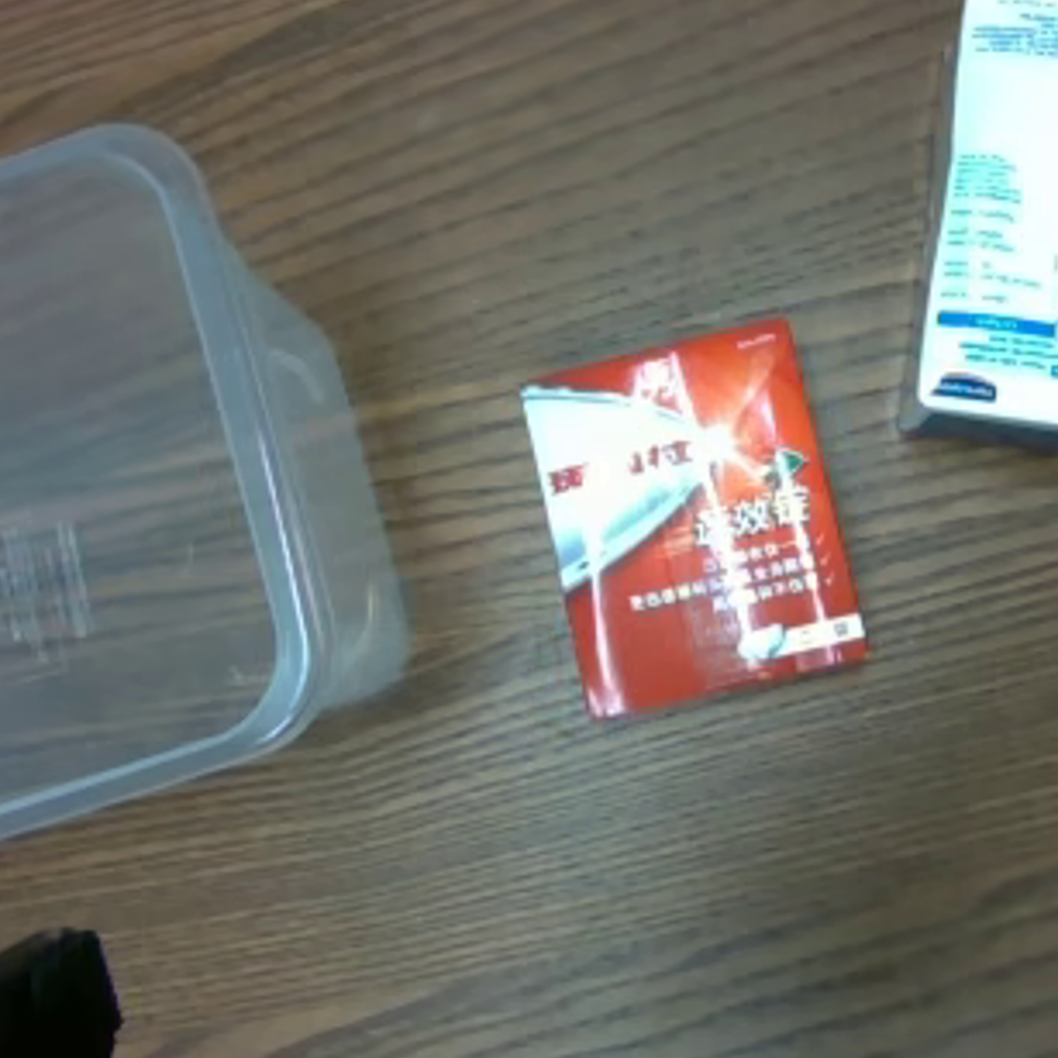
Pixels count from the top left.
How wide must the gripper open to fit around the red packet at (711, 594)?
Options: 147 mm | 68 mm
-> 68 mm
